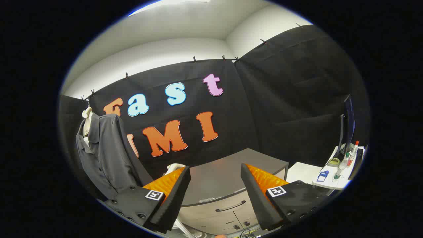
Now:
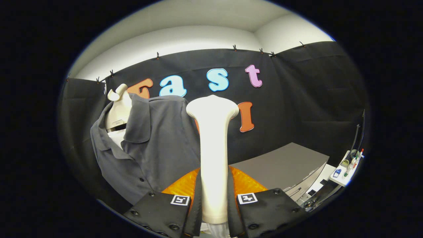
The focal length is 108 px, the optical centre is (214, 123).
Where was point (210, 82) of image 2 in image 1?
[168, 97]
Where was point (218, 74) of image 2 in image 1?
[176, 88]
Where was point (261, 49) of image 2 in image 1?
[223, 56]
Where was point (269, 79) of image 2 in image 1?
[231, 86]
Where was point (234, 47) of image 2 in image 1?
[194, 58]
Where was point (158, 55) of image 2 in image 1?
[127, 75]
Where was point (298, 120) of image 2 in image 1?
[268, 123]
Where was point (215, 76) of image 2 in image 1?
[173, 91]
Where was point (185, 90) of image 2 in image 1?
[147, 107]
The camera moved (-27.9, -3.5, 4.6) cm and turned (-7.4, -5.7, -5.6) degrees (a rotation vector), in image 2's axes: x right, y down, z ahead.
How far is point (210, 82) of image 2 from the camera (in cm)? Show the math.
Same point in image 1: (168, 97)
Lens distortion: too large to triangulate
Depth by eye ≈ 91.9 cm
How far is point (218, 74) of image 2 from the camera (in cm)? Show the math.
Same point in image 1: (176, 88)
Lens distortion: too large to triangulate
Depth by eye ≈ 92.9 cm
